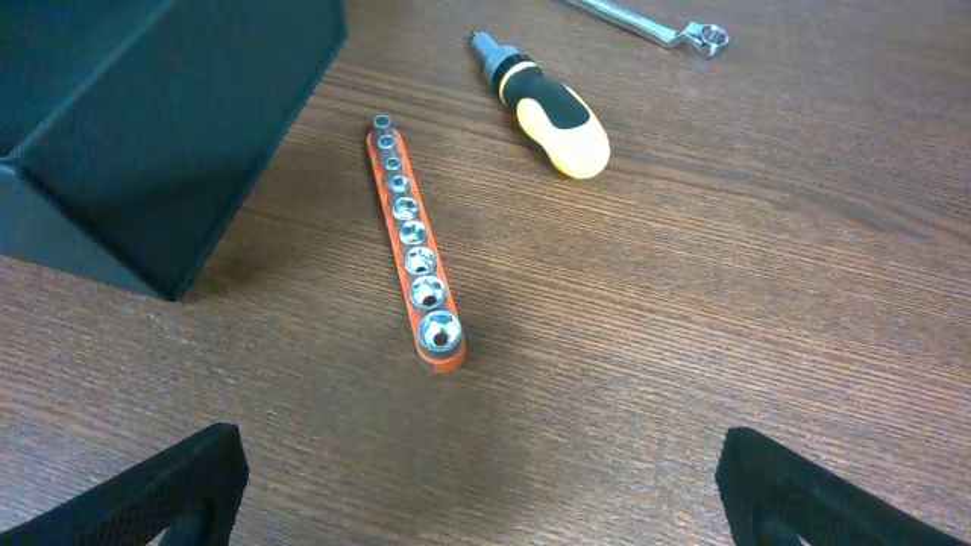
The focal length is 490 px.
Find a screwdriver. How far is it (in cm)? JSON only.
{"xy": [557, 120], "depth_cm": 21.7}
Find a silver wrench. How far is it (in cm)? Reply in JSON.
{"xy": [703, 35], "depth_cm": 28.8}
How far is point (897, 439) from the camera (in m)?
0.183
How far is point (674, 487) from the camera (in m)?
0.172
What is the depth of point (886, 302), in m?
0.212
